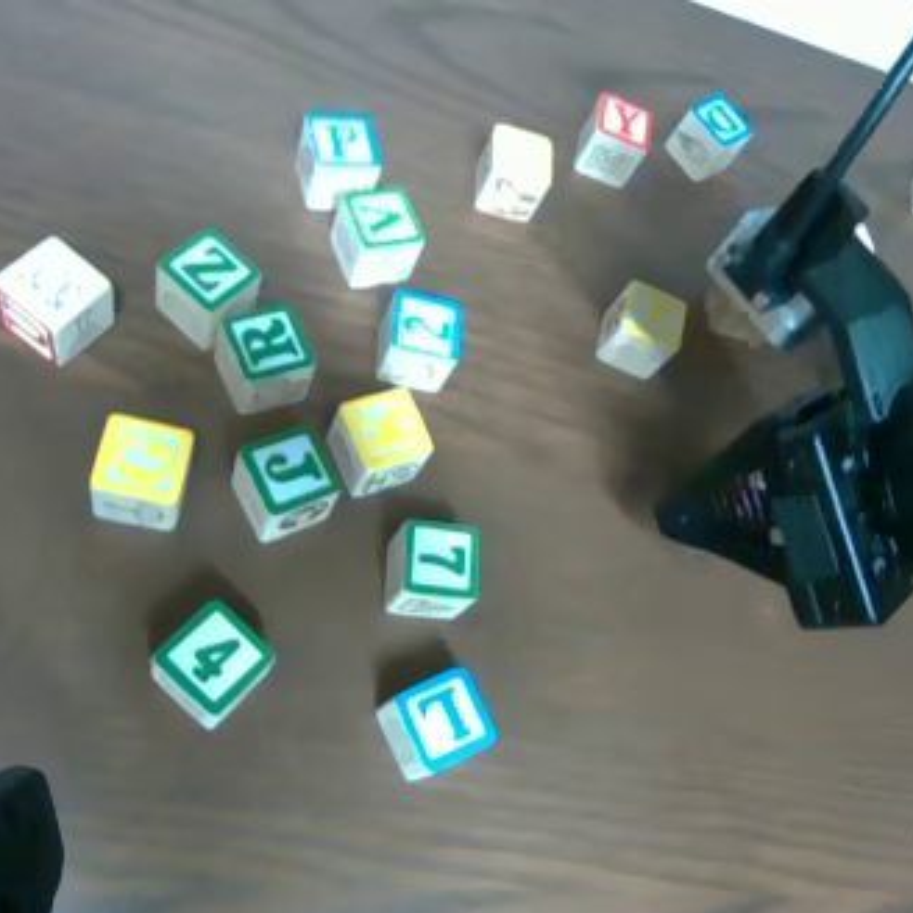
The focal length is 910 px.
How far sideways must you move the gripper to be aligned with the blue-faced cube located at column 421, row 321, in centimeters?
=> Left: 2.8 cm
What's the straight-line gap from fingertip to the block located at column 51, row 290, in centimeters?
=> Approximately 30.9 cm
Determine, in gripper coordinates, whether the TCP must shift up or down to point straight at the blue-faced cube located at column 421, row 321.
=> Down
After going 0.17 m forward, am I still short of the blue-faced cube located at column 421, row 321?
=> Yes
